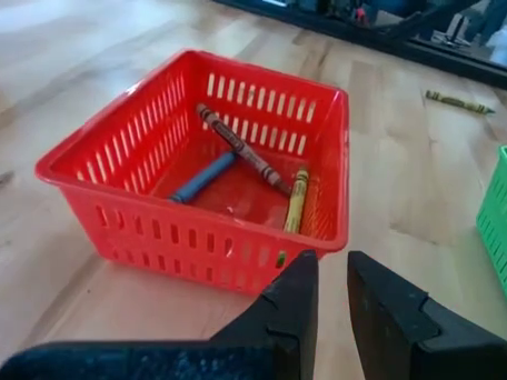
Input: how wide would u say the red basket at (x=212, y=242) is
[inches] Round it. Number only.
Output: 4
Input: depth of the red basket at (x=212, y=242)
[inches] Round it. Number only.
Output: 6
